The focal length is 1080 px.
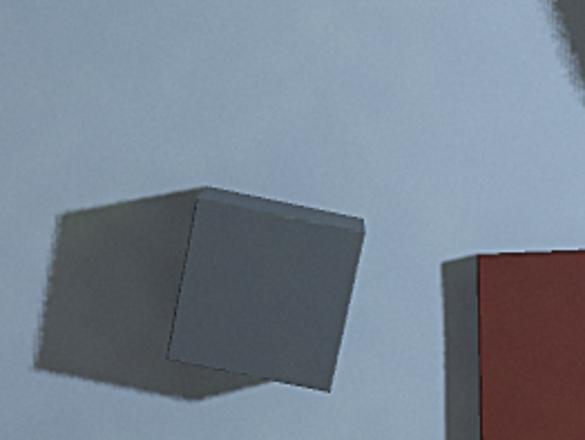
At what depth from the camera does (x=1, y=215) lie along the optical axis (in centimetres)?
21.4

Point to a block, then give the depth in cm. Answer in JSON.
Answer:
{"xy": [266, 289], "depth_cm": 19.6}

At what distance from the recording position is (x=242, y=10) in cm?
20.6

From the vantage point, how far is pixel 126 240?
21.3 cm

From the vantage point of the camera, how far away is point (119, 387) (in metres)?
0.22

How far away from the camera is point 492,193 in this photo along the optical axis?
0.21 metres
